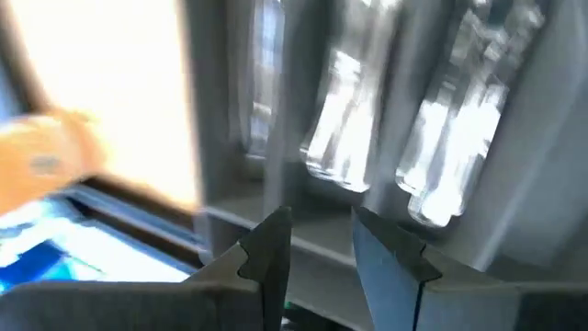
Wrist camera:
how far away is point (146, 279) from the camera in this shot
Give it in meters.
Point (146, 279) has a depth from the camera of 0.383 m.
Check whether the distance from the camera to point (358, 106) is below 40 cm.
yes
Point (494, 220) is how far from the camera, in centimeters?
The distance between the lens and point (494, 220) is 15.0 cm.
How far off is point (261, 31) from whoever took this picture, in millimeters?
In this image, the depth of point (261, 31) is roughly 177 mm.
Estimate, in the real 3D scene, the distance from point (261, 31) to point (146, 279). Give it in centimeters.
The real-world distance between point (261, 31) and point (146, 279) is approximately 35.2 cm.
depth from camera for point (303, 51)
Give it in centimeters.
Relative to the camera, point (303, 51) sits at a depth of 15.7 cm.
